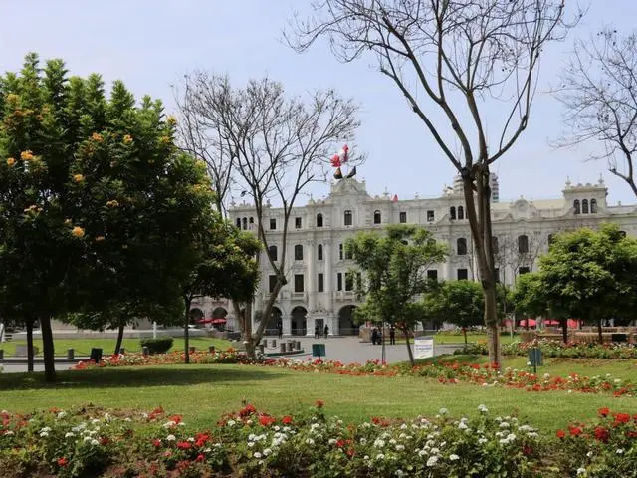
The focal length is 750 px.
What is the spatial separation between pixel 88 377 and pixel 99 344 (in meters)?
25.1

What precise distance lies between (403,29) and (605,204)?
55.3 meters

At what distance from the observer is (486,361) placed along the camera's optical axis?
2752 centimetres

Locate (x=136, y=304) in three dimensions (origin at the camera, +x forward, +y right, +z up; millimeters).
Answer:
(16609, -3998, -1435)

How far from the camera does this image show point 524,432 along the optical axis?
7.98m

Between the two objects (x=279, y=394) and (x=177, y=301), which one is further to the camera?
(x=177, y=301)

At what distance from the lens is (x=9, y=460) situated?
26.9 feet

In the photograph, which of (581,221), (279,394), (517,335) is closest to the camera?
(279,394)

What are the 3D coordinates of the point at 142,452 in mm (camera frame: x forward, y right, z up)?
(8211, -1911, -2323)

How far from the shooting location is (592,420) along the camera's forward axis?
8.87m

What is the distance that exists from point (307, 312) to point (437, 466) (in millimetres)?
67851

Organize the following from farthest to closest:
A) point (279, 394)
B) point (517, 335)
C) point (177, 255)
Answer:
point (517, 335) > point (177, 255) > point (279, 394)

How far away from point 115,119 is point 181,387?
5.42 metres

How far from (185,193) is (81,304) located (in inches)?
123

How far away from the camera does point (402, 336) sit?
5581 cm

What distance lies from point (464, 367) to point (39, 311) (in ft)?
29.8

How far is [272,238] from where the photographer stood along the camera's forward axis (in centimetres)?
7581

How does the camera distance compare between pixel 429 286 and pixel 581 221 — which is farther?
pixel 581 221

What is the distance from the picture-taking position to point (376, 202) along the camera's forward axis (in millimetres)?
72500

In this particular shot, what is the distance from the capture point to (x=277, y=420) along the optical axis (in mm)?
8703

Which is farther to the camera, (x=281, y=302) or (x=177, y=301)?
(x=281, y=302)

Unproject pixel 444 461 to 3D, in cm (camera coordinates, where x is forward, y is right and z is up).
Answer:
(755, 126, -223)

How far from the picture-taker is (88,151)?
571 inches
